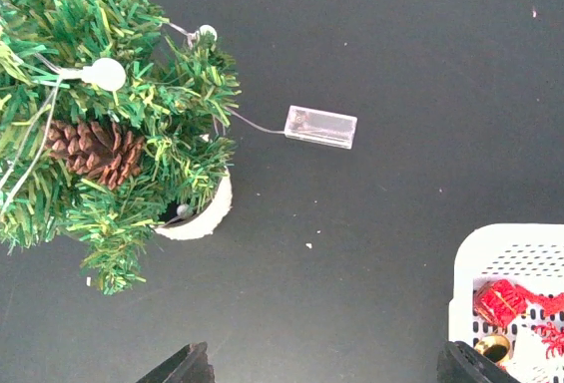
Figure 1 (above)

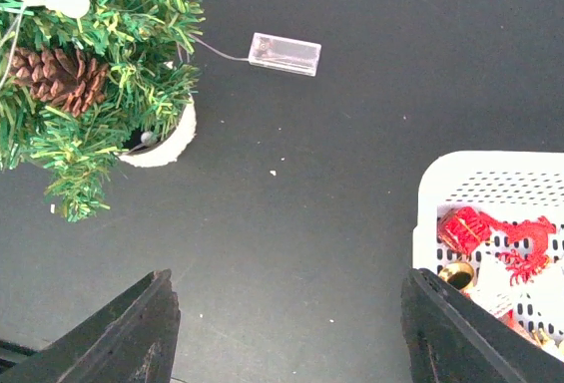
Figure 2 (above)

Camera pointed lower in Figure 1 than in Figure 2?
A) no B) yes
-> A
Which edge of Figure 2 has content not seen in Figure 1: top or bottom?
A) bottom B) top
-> A
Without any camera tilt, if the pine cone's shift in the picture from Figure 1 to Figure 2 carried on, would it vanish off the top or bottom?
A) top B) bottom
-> A
